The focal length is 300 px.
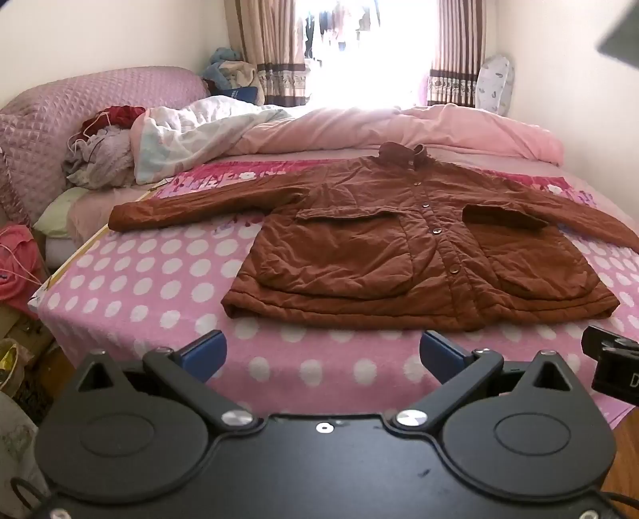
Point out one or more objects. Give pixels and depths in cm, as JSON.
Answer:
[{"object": "rust-brown quilted jacket", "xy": [419, 246], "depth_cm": 42.4}]

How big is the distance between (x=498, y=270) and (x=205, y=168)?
34.50 inches

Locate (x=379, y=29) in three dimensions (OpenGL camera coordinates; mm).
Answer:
(556, 2538, -2471)

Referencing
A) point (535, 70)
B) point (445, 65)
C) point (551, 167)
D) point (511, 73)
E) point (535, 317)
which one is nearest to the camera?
point (535, 317)

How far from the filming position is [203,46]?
2.018m

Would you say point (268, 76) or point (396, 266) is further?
point (268, 76)

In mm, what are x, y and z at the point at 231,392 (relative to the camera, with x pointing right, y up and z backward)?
(-105, -140, -289)

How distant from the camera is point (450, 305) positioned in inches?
13.07

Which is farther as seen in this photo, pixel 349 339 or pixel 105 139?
pixel 105 139

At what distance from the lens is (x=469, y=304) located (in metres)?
0.325

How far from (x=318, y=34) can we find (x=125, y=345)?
3.513 metres

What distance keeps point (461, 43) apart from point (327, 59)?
1.525 meters

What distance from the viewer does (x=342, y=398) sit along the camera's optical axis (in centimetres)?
27.0

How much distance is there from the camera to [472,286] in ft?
1.141

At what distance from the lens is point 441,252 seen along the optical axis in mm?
404

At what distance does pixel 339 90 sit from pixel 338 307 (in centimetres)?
328.1

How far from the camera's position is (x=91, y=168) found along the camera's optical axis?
3.092ft

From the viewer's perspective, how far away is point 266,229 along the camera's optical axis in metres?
0.497
